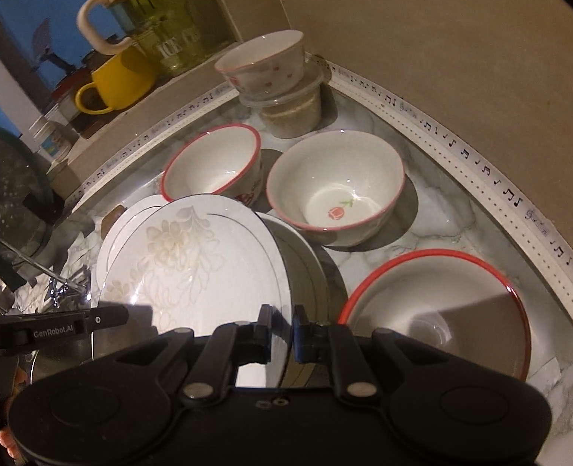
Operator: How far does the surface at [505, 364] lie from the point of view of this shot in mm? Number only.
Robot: 112
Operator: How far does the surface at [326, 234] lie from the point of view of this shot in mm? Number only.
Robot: 207
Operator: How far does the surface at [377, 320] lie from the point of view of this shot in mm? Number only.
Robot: 170
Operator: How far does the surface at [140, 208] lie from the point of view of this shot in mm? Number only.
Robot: 369
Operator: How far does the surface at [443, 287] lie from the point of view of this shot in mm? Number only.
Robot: 157
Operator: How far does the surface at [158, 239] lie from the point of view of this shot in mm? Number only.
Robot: 205
